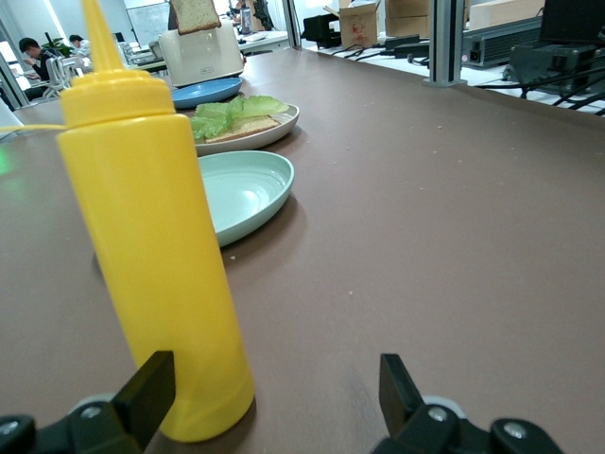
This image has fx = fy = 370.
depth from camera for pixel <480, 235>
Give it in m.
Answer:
0.265 m.
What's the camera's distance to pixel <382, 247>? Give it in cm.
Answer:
27.5 cm.
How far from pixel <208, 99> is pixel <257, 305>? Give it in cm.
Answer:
72.3 cm.
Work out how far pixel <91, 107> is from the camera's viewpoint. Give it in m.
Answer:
0.111 m.
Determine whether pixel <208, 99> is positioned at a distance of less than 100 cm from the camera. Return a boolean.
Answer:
True
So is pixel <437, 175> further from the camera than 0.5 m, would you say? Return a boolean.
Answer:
False
